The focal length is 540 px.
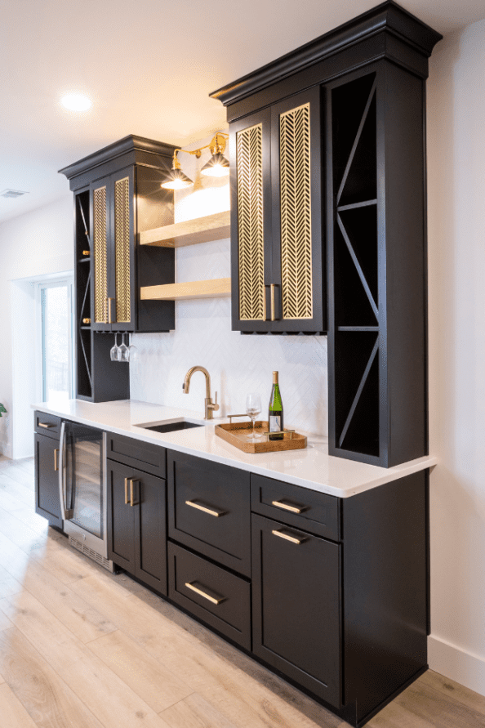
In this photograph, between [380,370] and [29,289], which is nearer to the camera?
[380,370]

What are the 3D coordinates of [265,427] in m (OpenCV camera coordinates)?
(0.12, 0.34, 2.86)

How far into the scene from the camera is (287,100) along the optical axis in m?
2.45

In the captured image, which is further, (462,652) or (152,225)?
(152,225)

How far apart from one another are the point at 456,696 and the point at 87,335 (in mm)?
3341

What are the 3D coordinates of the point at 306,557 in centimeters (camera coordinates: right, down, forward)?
(24, 72, 202)

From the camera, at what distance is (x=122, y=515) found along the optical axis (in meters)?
3.04

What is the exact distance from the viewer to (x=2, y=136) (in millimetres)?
3322

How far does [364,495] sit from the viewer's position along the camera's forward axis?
1988 millimetres

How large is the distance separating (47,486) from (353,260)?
2.73m

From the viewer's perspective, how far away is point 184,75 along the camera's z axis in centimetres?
256

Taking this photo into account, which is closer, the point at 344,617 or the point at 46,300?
the point at 344,617

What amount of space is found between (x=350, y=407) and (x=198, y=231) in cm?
136

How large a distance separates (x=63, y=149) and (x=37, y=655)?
9.89 ft

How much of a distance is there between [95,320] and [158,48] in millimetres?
2034

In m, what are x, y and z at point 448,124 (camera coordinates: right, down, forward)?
(0.85, -0.98, 2.23)

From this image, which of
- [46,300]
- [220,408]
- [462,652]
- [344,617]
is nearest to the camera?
[344,617]

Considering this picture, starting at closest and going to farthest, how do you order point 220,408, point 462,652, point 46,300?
1. point 462,652
2. point 220,408
3. point 46,300

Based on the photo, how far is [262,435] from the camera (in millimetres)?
2650

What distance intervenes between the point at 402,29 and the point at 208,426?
6.93 ft

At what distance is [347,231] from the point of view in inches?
91.0

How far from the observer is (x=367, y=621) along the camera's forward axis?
2.04 meters

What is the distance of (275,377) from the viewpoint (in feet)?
8.47
